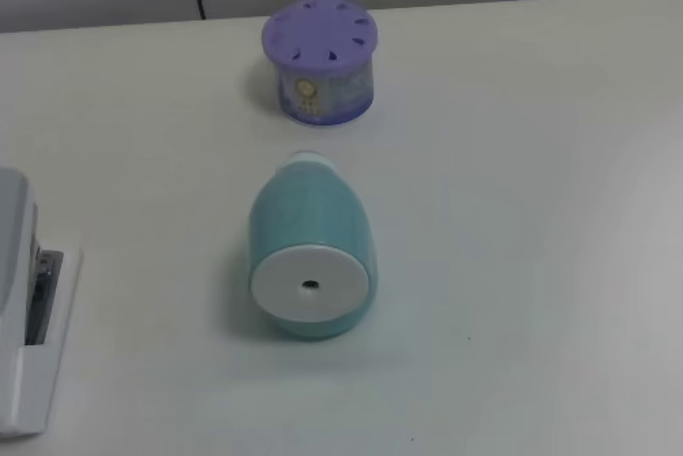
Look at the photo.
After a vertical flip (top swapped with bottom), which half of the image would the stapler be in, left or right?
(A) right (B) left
B
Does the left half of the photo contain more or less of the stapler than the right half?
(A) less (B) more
B
